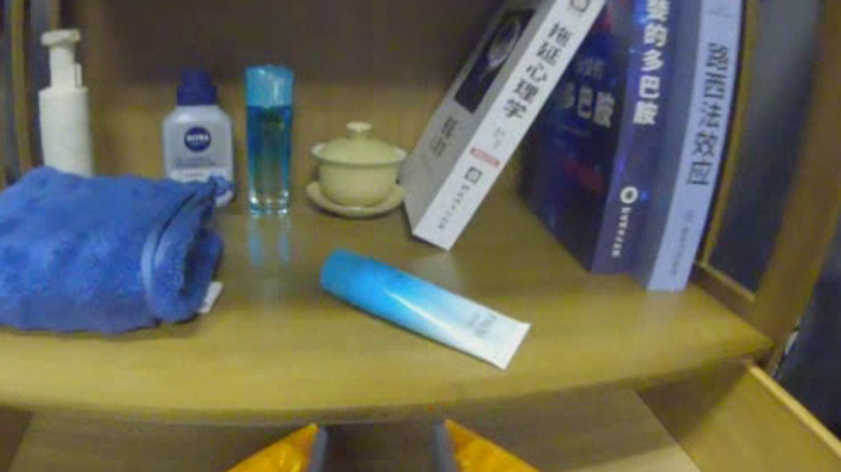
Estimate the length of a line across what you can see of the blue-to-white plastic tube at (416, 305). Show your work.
Actual size ≈ 12.5 cm
Opposite edges: (322, 266), (519, 348)
Size in the image = √((519 − 322)² + (348 − 266)²) = 213 px
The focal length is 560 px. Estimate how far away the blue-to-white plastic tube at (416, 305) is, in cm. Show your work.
Distance = focal length × actual size / size in the image = 560 × 12.5 / 213 = 32.9 cm
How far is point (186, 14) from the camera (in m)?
0.47
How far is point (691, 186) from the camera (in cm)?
33.7
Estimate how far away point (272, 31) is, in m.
0.49
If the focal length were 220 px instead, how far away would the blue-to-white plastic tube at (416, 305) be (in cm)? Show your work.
Distance = focal length × actual size / size in the image = 220 × 12.5 / 213 = 12.9 cm
